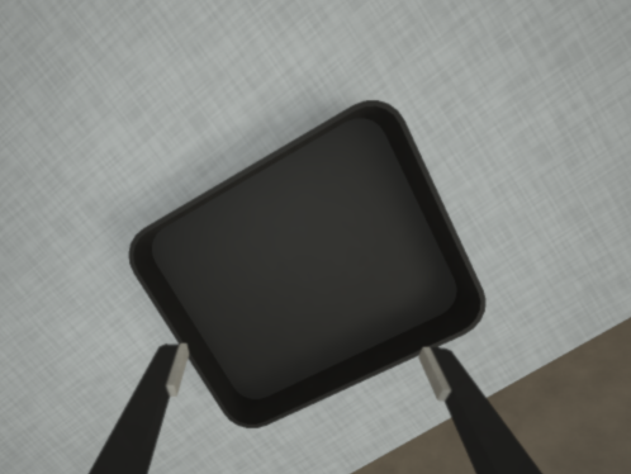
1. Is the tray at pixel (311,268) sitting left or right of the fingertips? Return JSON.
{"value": "right"}
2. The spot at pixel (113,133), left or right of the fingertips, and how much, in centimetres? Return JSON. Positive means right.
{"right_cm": -13}
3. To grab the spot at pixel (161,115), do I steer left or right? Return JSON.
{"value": "left"}
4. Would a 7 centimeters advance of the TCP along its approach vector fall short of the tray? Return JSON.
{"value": true}
